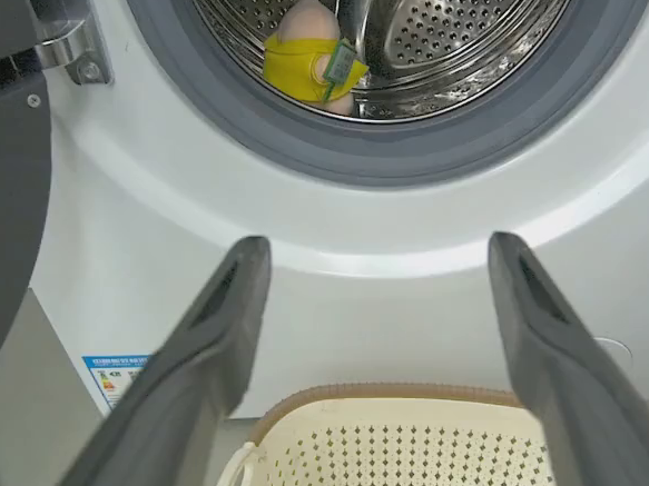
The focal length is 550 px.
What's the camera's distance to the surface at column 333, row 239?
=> ~46.5 centimetres.
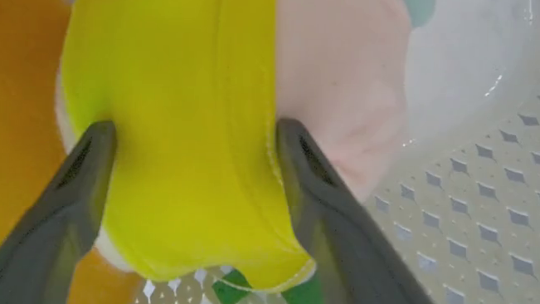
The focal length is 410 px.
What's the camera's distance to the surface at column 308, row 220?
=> ~8.2 centimetres.
